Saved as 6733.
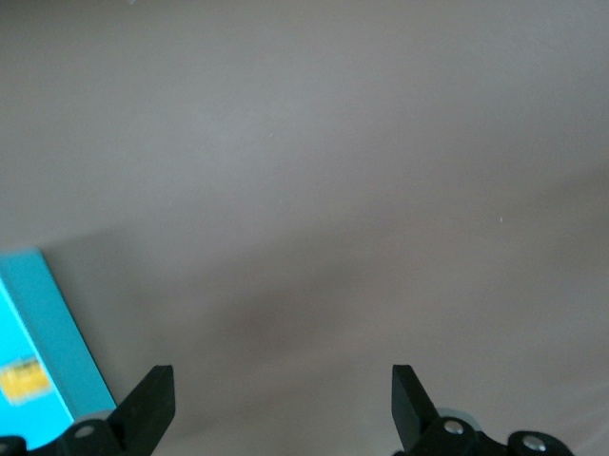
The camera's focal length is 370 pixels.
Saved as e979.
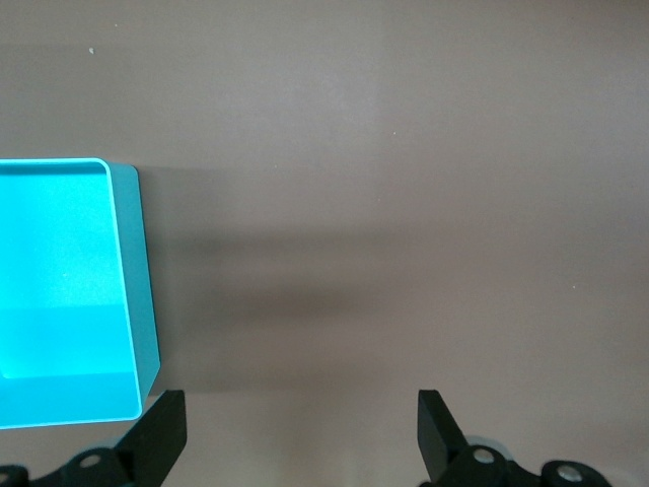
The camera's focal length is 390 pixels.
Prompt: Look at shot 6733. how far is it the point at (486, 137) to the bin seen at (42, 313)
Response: The actual distance between the point at (486, 137) and the bin seen at (42, 313) is close to 64.5 cm.

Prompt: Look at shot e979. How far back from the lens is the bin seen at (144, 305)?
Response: The camera sees the bin seen at (144, 305) at a depth of 51.6 cm.

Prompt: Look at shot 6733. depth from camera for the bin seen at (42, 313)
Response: Seen from the camera, the bin seen at (42, 313) lies at a depth of 44.3 cm.

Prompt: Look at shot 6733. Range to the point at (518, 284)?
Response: The point at (518, 284) lies at roughly 59.5 cm from the camera.

